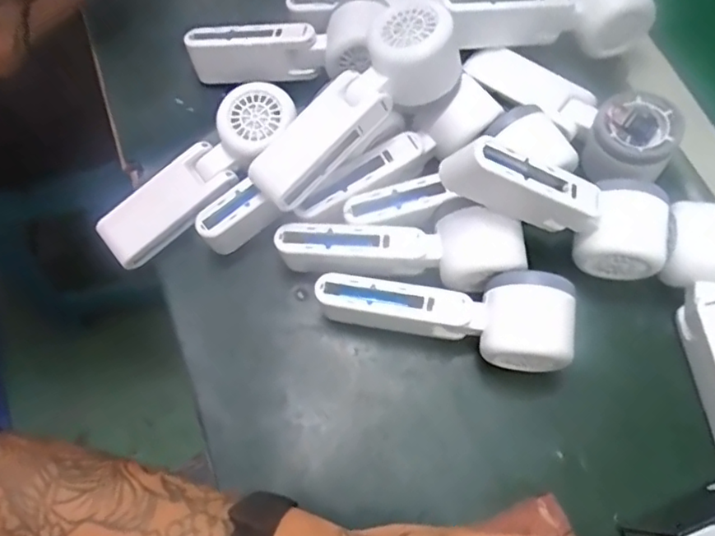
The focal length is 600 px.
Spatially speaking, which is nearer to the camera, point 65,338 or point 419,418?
point 419,418

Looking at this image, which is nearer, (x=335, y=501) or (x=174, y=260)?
(x=335, y=501)

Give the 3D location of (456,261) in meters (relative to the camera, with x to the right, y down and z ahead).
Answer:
(0.066, -0.005, 0.398)

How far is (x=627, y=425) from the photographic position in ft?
1.29

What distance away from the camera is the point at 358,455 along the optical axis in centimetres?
38.4

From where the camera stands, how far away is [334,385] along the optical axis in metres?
0.41

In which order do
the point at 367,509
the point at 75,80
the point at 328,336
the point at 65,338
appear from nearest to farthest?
the point at 367,509 → the point at 328,336 → the point at 75,80 → the point at 65,338

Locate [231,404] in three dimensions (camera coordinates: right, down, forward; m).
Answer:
(-0.083, 0.090, 0.396)

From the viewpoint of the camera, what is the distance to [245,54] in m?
0.45

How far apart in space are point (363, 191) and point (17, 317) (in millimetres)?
815

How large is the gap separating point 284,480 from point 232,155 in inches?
8.79

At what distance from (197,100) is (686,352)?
0.41 m

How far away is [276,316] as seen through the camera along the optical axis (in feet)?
1.40

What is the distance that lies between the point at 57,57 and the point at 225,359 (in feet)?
1.23

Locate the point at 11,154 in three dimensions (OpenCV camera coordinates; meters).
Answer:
(-0.428, -0.140, 0.739)

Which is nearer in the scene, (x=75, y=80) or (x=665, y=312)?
(x=665, y=312)

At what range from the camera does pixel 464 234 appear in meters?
0.40

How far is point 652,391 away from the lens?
0.40 meters

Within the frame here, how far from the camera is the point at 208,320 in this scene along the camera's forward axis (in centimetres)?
42.2

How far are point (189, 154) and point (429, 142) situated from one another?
171mm

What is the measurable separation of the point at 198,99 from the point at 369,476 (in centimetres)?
32.0

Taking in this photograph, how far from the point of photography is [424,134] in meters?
0.43

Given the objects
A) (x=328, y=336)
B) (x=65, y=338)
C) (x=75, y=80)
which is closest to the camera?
(x=328, y=336)
